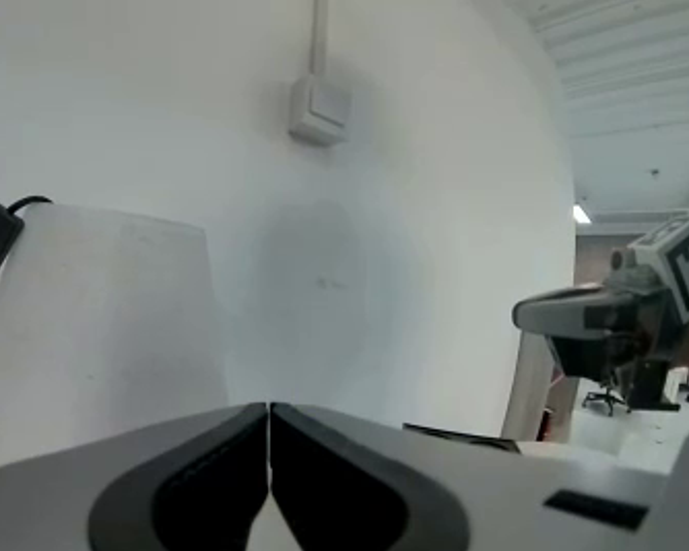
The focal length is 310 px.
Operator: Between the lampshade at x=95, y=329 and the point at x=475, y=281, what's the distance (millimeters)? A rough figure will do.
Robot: 872mm
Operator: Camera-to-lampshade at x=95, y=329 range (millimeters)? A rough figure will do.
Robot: 134mm
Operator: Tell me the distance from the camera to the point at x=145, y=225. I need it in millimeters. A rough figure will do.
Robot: 161mm
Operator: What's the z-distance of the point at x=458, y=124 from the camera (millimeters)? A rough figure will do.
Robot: 782mm
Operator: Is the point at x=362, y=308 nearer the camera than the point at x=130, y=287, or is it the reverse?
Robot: the point at x=130, y=287
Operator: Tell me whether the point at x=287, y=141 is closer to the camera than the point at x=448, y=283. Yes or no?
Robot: yes
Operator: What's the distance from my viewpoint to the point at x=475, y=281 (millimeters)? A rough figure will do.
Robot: 855mm
